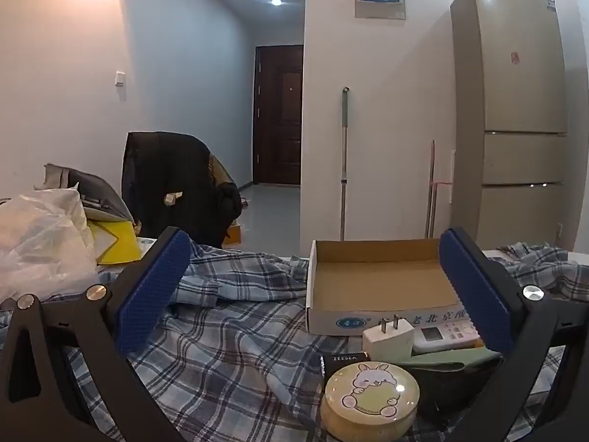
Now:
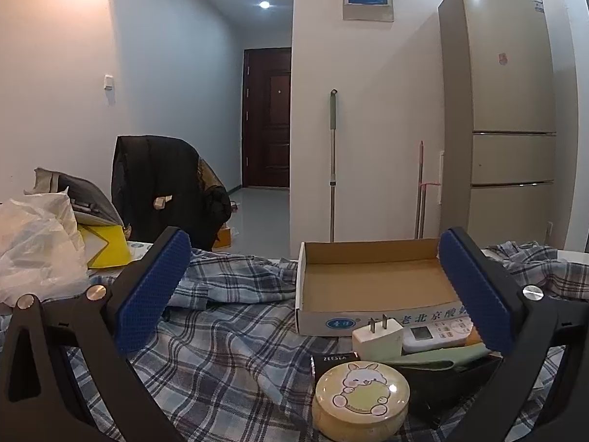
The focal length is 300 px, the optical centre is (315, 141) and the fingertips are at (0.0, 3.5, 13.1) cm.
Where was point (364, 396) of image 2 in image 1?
[374, 397]
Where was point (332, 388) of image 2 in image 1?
[341, 388]
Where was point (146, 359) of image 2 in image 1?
[154, 356]
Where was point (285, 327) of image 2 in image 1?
[295, 326]
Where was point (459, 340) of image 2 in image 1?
[469, 341]
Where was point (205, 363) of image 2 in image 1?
[213, 361]
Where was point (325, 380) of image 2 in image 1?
[335, 380]
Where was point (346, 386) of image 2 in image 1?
[356, 386]
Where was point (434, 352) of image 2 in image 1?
[444, 353]
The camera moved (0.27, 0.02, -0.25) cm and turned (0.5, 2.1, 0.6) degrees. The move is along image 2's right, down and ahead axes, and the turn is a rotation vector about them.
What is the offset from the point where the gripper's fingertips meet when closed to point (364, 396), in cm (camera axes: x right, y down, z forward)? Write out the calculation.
Same point in image 1: (374, 397)
Lens distortion: too large to triangulate
Depth ≈ 14.6 cm
Right of the camera ≈ 3.3 cm
Down from the camera ≈ 17.3 cm
Offset = (right, down, depth) − fingertips = (3.3, 17.3, 14.6) − (0.0, 3.5, 13.1) = (3.3, 13.8, 1.5) cm
If I closed now, would that point be between the fingertips? no
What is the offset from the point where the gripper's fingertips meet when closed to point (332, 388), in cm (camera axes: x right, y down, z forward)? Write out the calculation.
Same point in image 1: (341, 388)
Lens distortion: too large to triangulate
Depth ≈ 15.8 cm
Right of the camera ≈ 1.1 cm
Down from the camera ≈ 17.5 cm
Offset = (right, down, depth) − fingertips = (1.1, 17.5, 15.8) − (0.0, 3.5, 13.1) = (1.1, 14.0, 2.7) cm
If I closed now, would that point be between the fingertips? no
